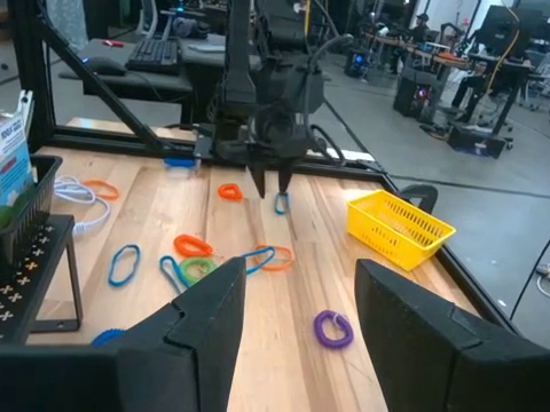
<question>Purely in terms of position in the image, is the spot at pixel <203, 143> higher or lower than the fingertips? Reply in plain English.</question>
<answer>In the image, the spot at pixel <203, 143> appears higher than the fingertips.</answer>
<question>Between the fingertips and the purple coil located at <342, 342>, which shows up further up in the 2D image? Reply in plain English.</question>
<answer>In the 2D image, the fingertips appear further up.</answer>
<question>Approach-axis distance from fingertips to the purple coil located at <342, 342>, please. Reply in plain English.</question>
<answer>24.9 cm.</answer>
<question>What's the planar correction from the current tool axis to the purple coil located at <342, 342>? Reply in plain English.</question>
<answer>The move is 7.0 cm right and 23.9 cm down.</answer>
